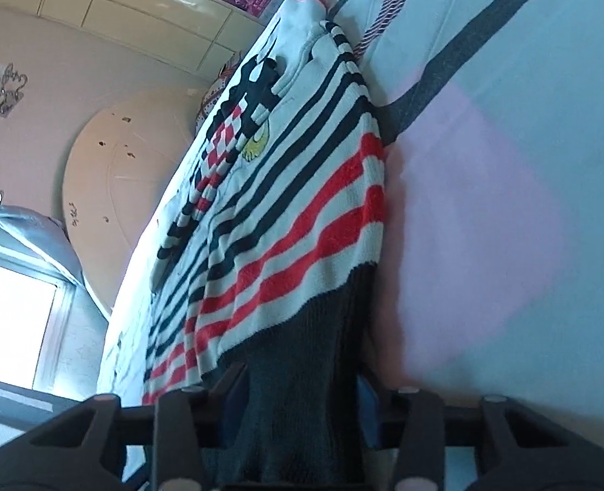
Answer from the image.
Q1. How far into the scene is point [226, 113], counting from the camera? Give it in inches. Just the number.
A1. 22.5

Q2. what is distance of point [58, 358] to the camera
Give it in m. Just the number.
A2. 1.175

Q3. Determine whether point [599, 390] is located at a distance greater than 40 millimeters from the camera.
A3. yes

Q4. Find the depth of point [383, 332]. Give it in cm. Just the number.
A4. 15.3

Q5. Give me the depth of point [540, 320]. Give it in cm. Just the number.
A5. 9.8

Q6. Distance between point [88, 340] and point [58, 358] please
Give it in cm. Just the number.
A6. 13.5

